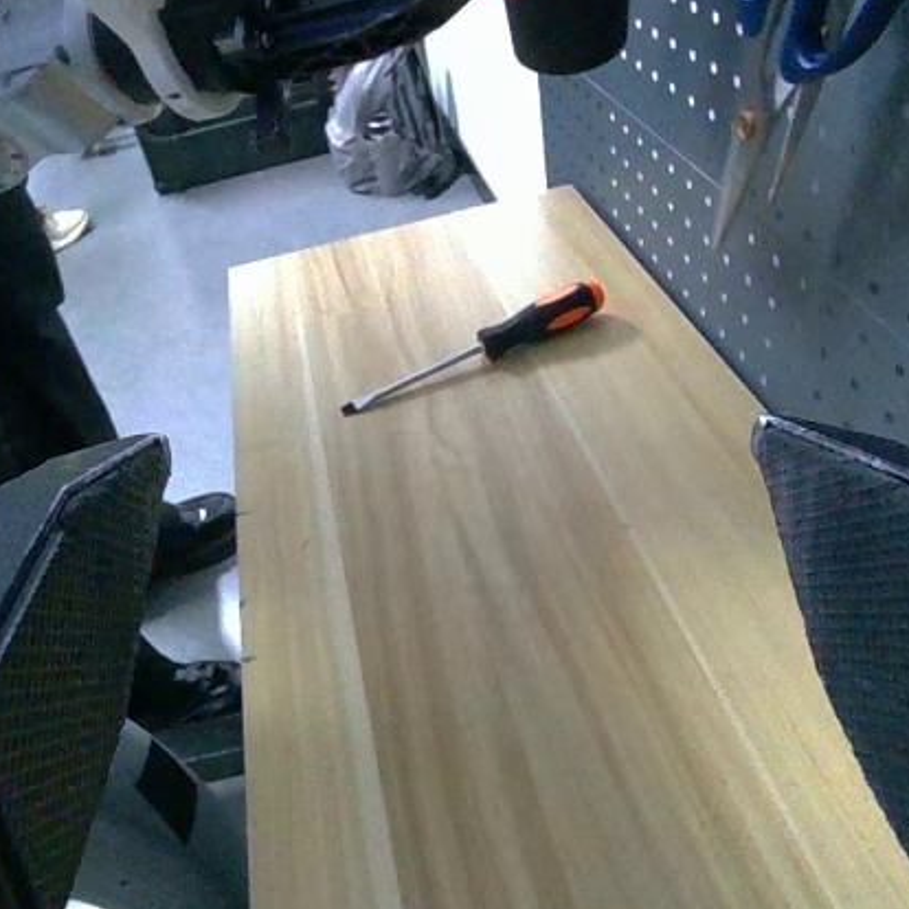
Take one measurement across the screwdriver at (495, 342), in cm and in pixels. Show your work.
Real span ≈ 17.8 cm
Opposite edges: (349, 416), (603, 289)
Apparent span = √((603 − 349)² + (416 − 289)²) = 284 px
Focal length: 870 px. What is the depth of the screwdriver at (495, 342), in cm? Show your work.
Distance from the camera = focal length × real span / apparent span = 870 × 17.8 / 284 = 54.5 cm
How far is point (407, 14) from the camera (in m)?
0.301
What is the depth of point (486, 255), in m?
0.648
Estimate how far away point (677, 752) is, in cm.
32.1
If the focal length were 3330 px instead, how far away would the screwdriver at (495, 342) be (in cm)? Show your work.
Distance from the camera = focal length × real span / apparent span = 3330 × 17.8 / 284 = 208.7 cm
